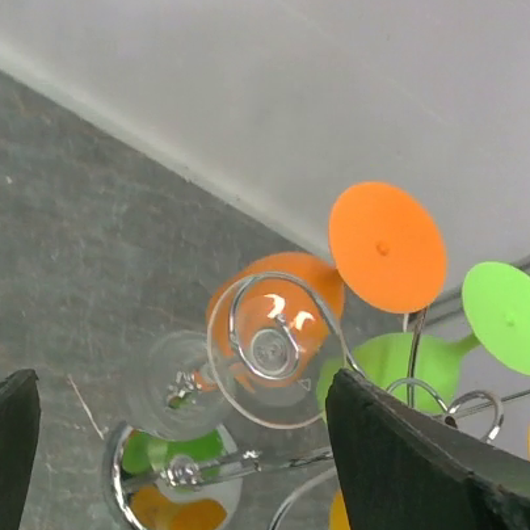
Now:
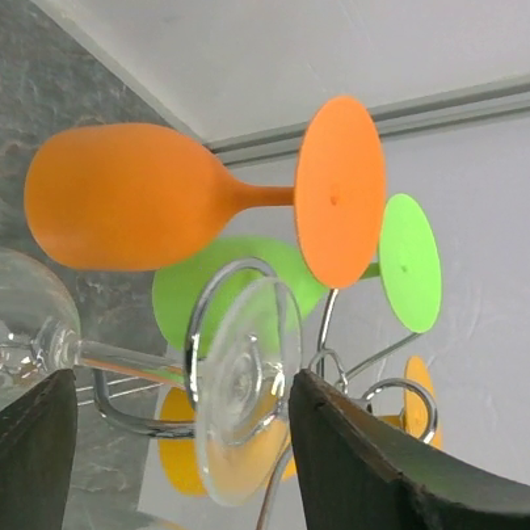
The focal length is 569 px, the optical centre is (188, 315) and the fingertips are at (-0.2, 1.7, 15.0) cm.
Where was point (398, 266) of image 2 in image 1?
[502, 322]
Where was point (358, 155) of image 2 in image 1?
[404, 219]
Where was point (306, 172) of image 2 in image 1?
[343, 232]
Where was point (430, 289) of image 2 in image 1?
out of view
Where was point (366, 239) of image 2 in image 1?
[426, 279]
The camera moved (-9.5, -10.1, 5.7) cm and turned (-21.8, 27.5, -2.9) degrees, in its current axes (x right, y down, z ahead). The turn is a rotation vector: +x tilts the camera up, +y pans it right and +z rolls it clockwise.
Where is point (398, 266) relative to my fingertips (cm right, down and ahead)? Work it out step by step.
Match in image 1: (502, 322)
Lens distortion: small
With the camera's turn undone = (502, 322) rotated by (21.8, -27.5, 2.9) degrees = (213, 114)
Shift in x = 213 - 398 = -185 px
Pixels from centre = 213 - 188 = 25 px
Depth = (focal length * move right - pixels from centre * move ahead) / shift = (569 * (-9.5) - 25 * 5.7) / (-185) = (-5405.5 - 142.5) / (-185) = -5548 / (-185) = 30.0 cm
Right of the camera = (x - centre x) * depth / focal length = (398 - 188) * 30.0 / 569 = 11.1 cm
Down from the camera = (y - centre y) * depth / focal length = (266 - 315) * 30.0 / 569 = -2.6 cm
Offset = (right, down, depth) - fingertips = (11.1, -2.6, 30.0) - (-0.2, 1.7, 15.0) = (11.3, -4.3, 15.0) cm
Would closing now pinch that exact spot? no
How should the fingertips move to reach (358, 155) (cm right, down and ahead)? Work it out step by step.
Match in image 1: (404, 219)
Lens distortion: small
With the camera's turn undone = (404, 219) rotated by (21.8, -27.5, 2.9) degrees = (139, -14)
Shift in x = 139 - 358 = -219 px
Pixels from centre = 139 - 188 = -49 px
Depth = (focal length * move right - pixels from centre * move ahead) / shift = (569 * (-9.5) - (-49) * 5.7) / (-219) = (-5405.5 - (-279.3)) / (-219) = -5126.2 / (-219) = 23.4 cm
Right of the camera = (x - centre x) * depth / focal length = (358 - 188) * 23.4 / 569 = 7.0 cm
Down from the camera = (y - centre y) * depth / focal length = (155 - 315) * 23.4 / 569 = -6.6 cm
Offset = (right, down, depth) - fingertips = (7.0, -6.6, 23.4) - (-0.2, 1.7, 15.0) = (7.2, -8.3, 8.4) cm
Would closing now pinch that exact spot? no
